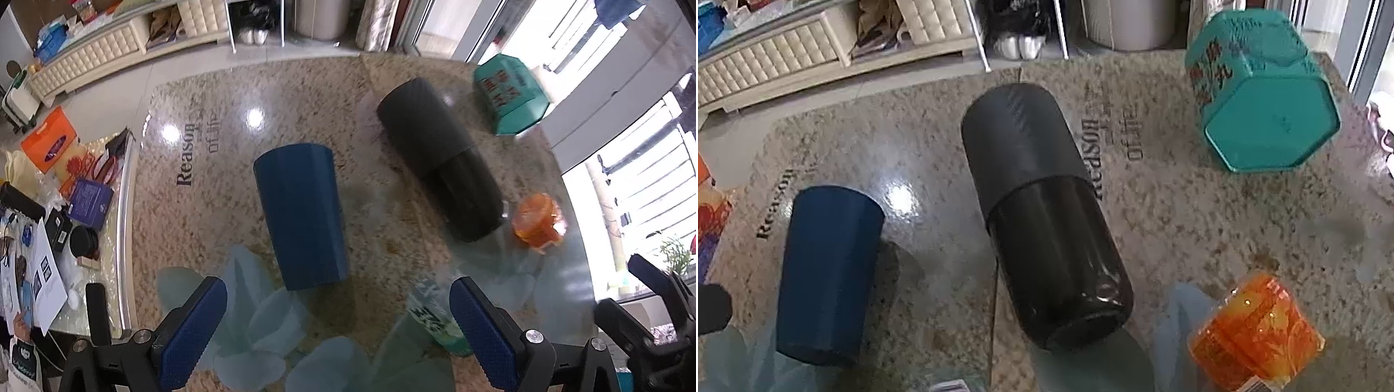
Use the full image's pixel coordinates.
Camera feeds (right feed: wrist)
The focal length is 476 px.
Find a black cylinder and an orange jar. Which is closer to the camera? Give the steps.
Black cylinder: at (1045, 212), depth ≈ 26.7 cm
Orange jar: at (1256, 339), depth ≈ 22.4 cm
Comparison: 22.4 < 26.7
Answer: orange jar
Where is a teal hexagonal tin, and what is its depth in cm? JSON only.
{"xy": [1260, 96], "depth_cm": 28.7}
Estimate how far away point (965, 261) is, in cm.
34.1
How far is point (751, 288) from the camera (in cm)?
35.5
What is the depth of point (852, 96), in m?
1.73
